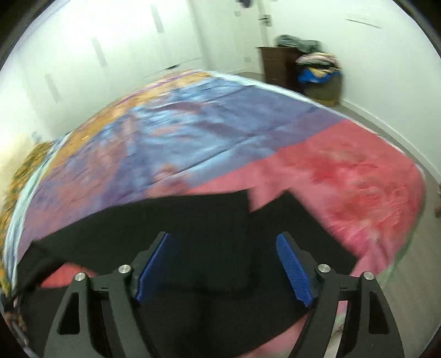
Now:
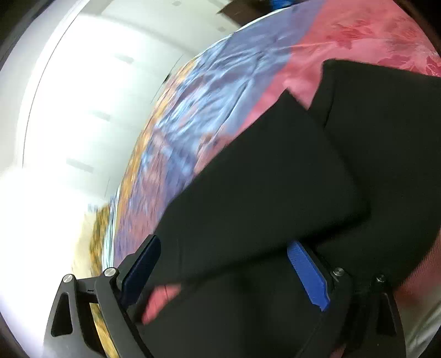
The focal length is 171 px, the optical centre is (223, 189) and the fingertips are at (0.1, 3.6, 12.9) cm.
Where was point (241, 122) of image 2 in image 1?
[203, 182]
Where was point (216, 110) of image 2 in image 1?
[191, 149]
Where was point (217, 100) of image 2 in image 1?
[197, 140]
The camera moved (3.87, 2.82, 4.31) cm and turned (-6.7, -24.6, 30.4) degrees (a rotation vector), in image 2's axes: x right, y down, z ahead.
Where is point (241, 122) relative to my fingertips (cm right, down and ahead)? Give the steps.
Match in image 1: (203, 182)
Lens distortion: too large to triangulate
Estimated depth ≈ 18.3 cm
Right of the camera ≈ 2.1 cm
Down from the camera ≈ -7.7 cm
Offset = (right, down, depth) - fingertips = (2.1, -7.7, 18.3) - (0.1, 3.6, 12.9) = (2.0, -11.3, 5.4) cm
Between the fingers? no
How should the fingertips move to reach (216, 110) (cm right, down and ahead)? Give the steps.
Match in image 1: (191, 149)
Lens distortion: small
Without the rotation = (191, 149) rotated by (6.7, 24.6, -30.4) degrees = (240, 132)
Shift in x = 240 - 216 = 24 px
Pixels from centre = 240 - 223 = 17 px
Depth = (focal length × move right - pixels from centre × move ahead) / shift = (171 × 3.87 - 17 × 4.31) / 24 = (661.77 - 73.27) / 24 = 588.5 / 24 = 24.5 cm
Right of the camera ≈ -1.1 cm
Down from the camera ≈ -12.4 cm
Offset = (right, down, depth) - fingertips = (-1.1, -12.4, 24.5) - (0.1, 3.6, 12.9) = (-1.2, -16.0, 11.6) cm
Between the fingers? no
